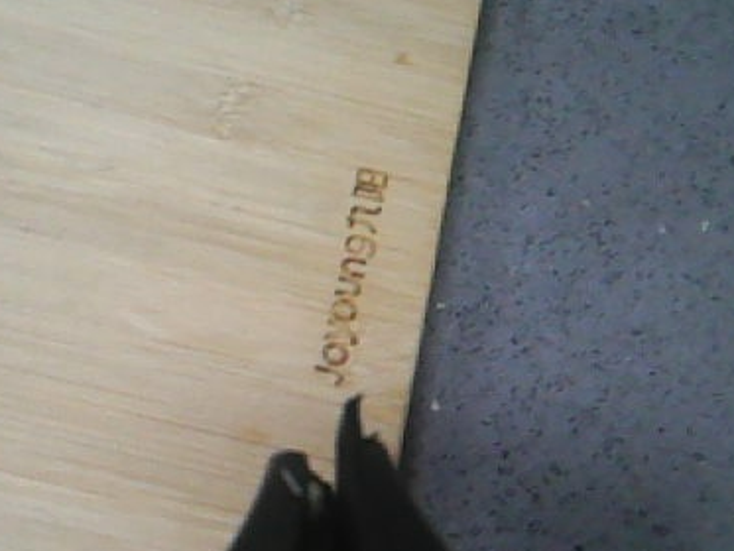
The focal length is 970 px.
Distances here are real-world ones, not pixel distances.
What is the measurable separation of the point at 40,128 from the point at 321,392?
116 millimetres

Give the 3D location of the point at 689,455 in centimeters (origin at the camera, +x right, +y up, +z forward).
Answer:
(9.8, -5.5, 30.4)

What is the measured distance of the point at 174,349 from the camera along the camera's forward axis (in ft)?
0.888

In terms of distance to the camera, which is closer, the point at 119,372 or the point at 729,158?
the point at 119,372

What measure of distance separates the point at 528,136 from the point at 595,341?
0.241 feet

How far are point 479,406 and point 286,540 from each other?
21.2cm

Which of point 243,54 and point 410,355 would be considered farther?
point 243,54

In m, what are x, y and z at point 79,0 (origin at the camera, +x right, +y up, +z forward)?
(-0.091, 0.087, 0.303)

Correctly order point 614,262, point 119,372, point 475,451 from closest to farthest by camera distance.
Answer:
point 119,372, point 475,451, point 614,262

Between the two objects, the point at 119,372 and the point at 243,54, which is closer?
the point at 119,372

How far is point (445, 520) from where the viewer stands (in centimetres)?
28.5

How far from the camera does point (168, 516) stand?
25.6 centimetres

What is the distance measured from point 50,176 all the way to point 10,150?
0.014 metres

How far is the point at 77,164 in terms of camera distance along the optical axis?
285mm

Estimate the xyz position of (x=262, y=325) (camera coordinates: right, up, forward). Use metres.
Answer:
(-0.030, -0.014, 0.278)

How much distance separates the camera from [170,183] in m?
0.288

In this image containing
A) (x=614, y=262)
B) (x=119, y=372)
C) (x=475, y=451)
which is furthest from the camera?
(x=614, y=262)

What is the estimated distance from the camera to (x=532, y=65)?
1.128 ft

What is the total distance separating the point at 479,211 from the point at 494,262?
0.060ft

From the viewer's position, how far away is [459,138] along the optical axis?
0.329 m

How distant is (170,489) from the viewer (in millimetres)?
258

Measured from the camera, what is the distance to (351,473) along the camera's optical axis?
106mm

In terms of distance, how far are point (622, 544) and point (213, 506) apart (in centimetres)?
12.1
